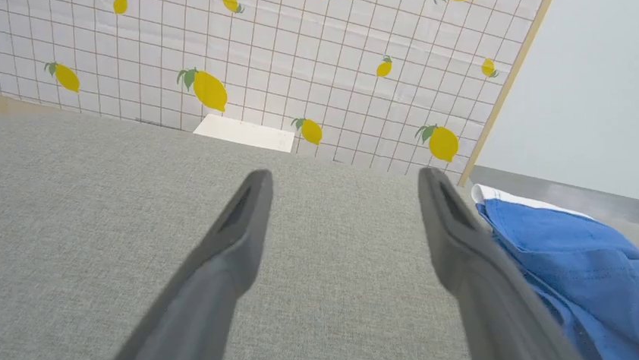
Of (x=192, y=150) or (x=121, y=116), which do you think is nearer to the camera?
(x=192, y=150)

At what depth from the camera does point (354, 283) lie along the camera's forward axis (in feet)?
0.864

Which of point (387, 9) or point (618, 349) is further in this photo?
point (387, 9)

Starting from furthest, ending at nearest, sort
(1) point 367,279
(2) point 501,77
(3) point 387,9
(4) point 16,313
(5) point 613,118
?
(5) point 613,118, (2) point 501,77, (3) point 387,9, (1) point 367,279, (4) point 16,313

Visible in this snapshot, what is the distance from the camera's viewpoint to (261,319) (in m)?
0.226

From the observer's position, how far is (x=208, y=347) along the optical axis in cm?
7.0

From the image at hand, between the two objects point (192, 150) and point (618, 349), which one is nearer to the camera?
point (618, 349)

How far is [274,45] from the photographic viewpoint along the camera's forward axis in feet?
2.653

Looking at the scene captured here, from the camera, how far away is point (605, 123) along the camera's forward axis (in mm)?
1047

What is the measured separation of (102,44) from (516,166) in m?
1.191

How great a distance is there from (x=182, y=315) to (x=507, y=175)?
1.265 meters

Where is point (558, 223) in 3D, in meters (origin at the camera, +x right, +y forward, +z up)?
(0.198, 0.301, -0.036)

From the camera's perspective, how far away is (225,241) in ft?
0.268

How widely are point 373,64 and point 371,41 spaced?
0.168 feet

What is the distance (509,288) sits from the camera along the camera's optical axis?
0.230ft

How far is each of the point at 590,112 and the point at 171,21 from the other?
115.1cm

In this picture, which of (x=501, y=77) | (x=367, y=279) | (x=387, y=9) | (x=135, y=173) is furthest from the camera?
(x=501, y=77)

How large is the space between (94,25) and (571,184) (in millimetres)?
1416

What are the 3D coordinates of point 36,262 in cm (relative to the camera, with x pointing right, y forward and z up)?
(-17.3, 23.0, -5.0)

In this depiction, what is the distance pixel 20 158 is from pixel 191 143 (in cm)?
14.4

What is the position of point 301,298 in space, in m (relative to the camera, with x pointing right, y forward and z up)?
(-0.011, 0.244, -0.075)

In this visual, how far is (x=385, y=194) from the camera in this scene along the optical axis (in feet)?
1.252

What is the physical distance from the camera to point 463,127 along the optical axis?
2.938 ft
